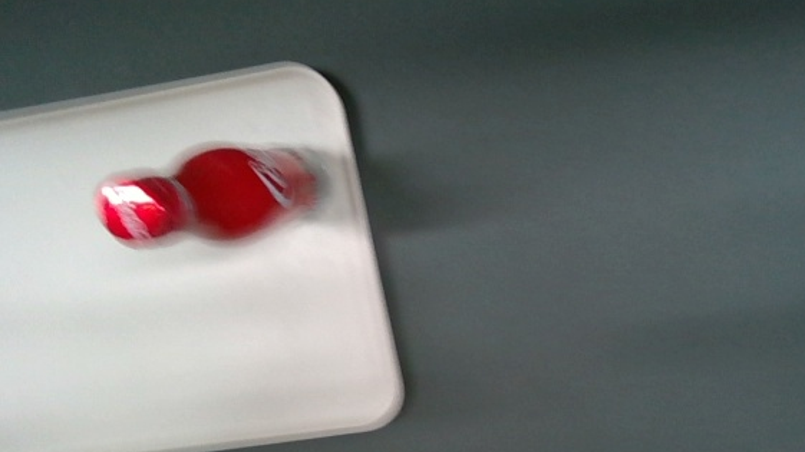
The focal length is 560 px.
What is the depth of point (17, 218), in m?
0.395
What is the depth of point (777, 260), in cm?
39.4
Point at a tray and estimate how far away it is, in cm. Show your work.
Location: (187, 359)
Opposite edges: (156, 87), (204, 451)
Span in the image = √((204 - 156)² + (451 - 87)²) = 367 px
Physical span ≈ 27.5 cm
Depth = focal length · physical span / span in the image = 560 · 27.5 / 367 = 42.0 cm
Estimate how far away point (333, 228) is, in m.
0.394
